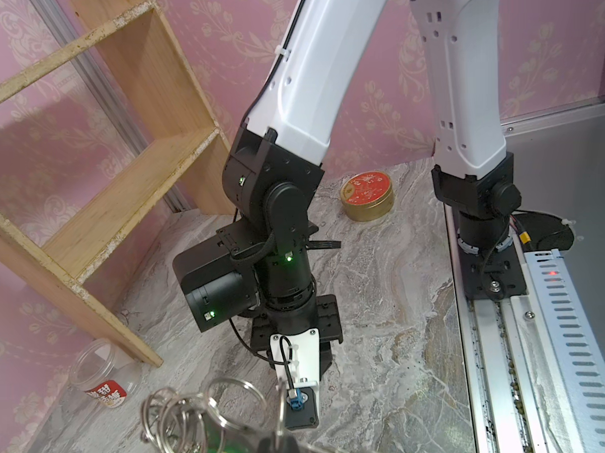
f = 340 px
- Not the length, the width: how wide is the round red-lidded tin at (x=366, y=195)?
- ~9.6 cm
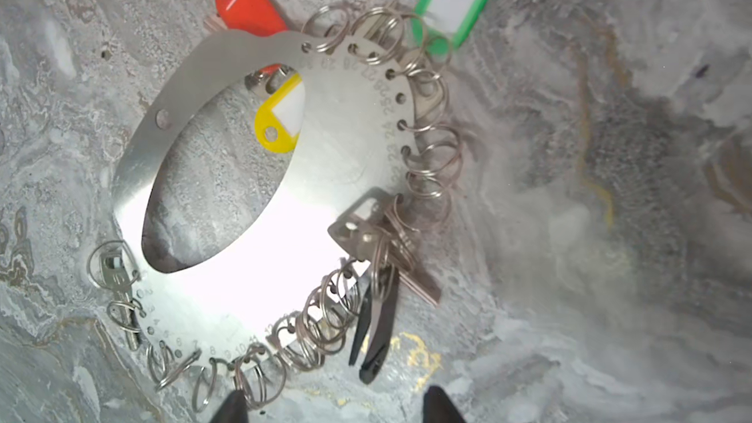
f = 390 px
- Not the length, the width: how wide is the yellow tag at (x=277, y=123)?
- ~1.9 cm
